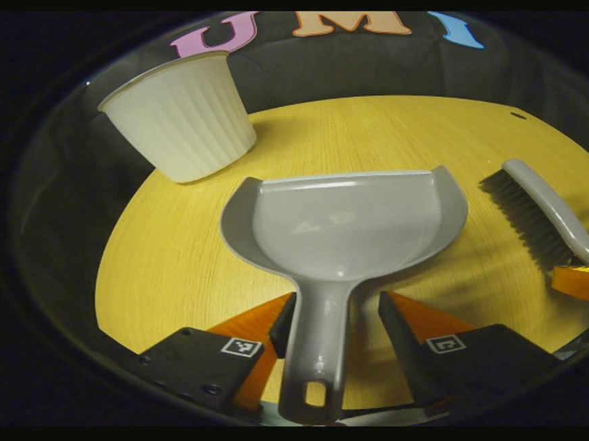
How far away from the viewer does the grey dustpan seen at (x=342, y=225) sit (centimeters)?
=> About 17 cm.
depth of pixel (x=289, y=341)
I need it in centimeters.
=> 9 cm or so.
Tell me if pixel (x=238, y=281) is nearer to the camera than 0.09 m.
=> nope
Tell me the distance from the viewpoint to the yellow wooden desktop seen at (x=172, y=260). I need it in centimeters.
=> About 20 cm.
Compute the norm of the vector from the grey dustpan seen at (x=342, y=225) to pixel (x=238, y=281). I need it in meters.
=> Roughly 0.10 m.
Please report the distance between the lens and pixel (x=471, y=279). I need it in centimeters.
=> Roughly 11 cm from the viewpoint.
